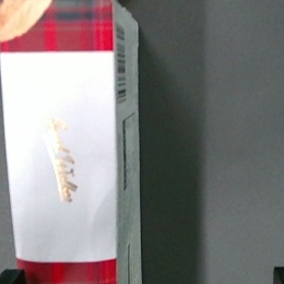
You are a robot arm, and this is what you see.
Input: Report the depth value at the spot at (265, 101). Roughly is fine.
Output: The camera is separated from the spot at (265, 101) by 22 cm.
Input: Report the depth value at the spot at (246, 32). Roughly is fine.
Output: The camera is separated from the spot at (246, 32) by 21 cm.
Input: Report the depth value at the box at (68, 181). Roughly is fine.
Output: The camera is separated from the box at (68, 181) by 15 cm.
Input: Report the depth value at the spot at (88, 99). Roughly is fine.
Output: The camera is separated from the spot at (88, 99) by 15 cm.
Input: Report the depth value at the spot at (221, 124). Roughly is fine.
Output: The camera is separated from the spot at (221, 124) by 22 cm.
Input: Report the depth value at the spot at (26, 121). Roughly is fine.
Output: The camera is separated from the spot at (26, 121) by 15 cm.
